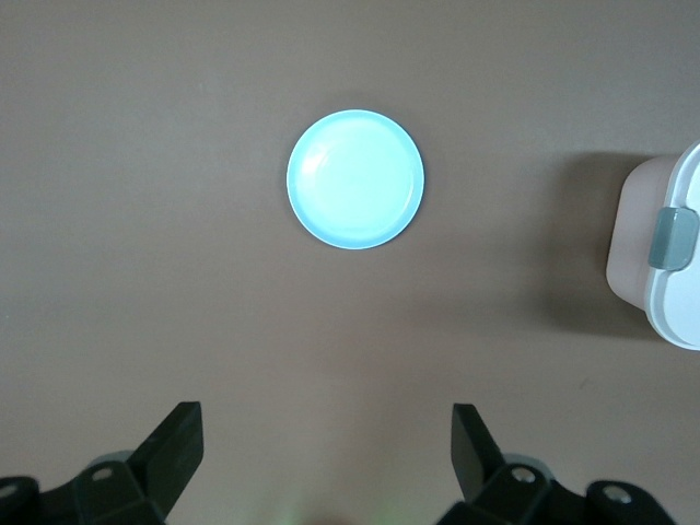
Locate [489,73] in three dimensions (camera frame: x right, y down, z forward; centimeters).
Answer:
(18.1, -25.7, 56.0)

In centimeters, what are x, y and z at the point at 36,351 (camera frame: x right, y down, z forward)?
(-49.1, 13.1, 65.1)

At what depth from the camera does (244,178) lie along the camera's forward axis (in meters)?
0.595

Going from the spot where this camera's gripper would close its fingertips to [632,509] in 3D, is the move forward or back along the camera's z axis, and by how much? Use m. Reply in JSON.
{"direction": "back", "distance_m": 0.072}

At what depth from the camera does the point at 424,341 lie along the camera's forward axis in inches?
24.69

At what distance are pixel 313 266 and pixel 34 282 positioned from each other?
1.389ft

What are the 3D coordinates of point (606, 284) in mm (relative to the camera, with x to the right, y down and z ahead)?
(363, 25, 604)

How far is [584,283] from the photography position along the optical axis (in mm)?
604

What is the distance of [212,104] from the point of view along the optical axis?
1.900 ft

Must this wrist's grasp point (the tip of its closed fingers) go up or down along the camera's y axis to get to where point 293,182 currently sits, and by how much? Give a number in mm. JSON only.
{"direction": "up", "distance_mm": 178}

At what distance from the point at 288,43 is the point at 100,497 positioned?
58.5 centimetres

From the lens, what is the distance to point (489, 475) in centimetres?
11.4

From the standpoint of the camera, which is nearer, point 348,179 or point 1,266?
point 348,179

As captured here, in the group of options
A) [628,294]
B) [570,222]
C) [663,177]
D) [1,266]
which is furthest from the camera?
[1,266]

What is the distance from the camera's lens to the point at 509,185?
1.917 ft

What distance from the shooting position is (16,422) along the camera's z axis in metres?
0.673

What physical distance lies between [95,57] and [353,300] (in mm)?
488

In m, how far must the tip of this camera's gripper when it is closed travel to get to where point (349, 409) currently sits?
0.510

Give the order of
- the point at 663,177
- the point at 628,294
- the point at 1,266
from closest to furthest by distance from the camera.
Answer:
the point at 663,177
the point at 628,294
the point at 1,266

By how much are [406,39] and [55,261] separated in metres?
0.595

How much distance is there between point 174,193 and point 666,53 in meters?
0.687

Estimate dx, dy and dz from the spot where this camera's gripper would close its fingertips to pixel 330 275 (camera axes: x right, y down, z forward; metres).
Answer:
(-0.022, -0.051, 0.451)

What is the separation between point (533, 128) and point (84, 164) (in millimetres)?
628

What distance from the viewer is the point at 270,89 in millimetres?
573

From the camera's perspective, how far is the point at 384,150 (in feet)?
1.882

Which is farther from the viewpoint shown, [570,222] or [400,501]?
[400,501]

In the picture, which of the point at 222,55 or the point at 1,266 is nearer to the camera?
the point at 222,55
